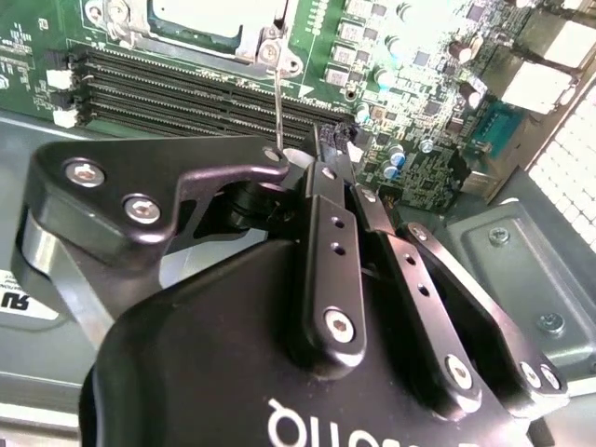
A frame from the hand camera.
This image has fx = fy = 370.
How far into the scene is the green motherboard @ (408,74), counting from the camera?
Around 0.181 m.
